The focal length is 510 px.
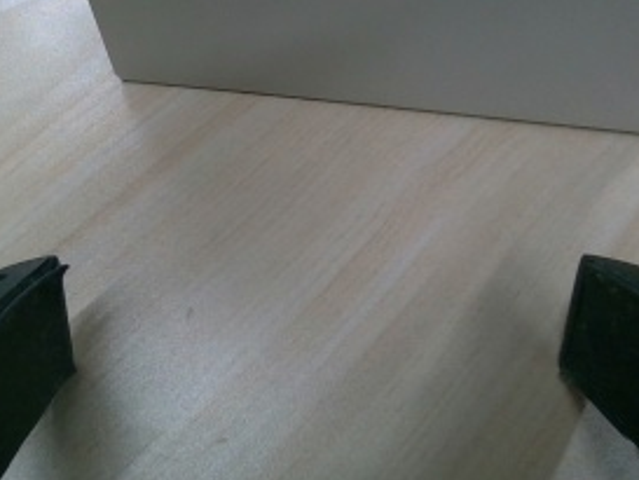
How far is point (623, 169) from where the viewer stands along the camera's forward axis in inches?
5.04

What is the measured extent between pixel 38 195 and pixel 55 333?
0.152ft

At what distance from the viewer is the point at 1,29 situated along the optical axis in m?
0.131

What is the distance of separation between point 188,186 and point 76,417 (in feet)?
0.177

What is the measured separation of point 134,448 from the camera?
8.8 cm

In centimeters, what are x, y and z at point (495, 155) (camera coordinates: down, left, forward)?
(-2.0, -4.1, 12.7)

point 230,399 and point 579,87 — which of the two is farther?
point 579,87

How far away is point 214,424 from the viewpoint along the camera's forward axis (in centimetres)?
9.2

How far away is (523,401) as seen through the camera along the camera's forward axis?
0.100 meters

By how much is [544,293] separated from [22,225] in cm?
11.3

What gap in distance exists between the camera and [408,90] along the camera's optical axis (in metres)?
0.125

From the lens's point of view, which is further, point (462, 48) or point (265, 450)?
point (462, 48)

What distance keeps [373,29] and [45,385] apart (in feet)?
0.311

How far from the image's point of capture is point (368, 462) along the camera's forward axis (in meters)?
0.092

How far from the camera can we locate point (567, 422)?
99 millimetres

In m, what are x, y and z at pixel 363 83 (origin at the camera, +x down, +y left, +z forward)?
(-0.038, -0.010, 0.124)

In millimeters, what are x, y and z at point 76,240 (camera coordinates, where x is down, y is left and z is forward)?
(0, 53, 105)

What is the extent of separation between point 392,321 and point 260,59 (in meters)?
0.068

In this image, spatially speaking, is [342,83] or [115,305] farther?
[342,83]

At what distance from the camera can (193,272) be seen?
105 mm
